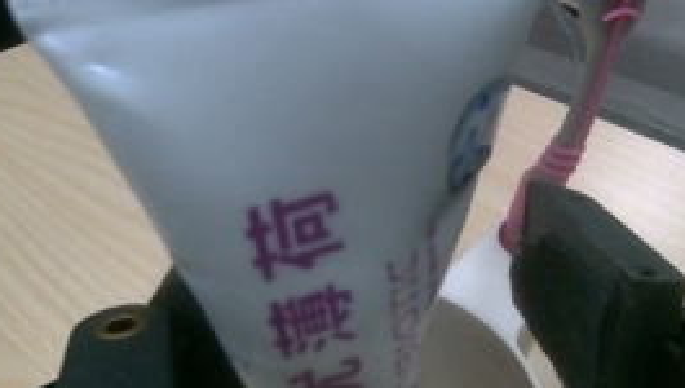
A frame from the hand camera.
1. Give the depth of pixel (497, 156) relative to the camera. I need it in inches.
13.2
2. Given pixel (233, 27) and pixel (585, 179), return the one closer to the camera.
pixel (233, 27)
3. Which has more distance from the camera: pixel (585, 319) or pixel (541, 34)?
pixel (541, 34)
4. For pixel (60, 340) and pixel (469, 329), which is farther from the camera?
pixel (60, 340)
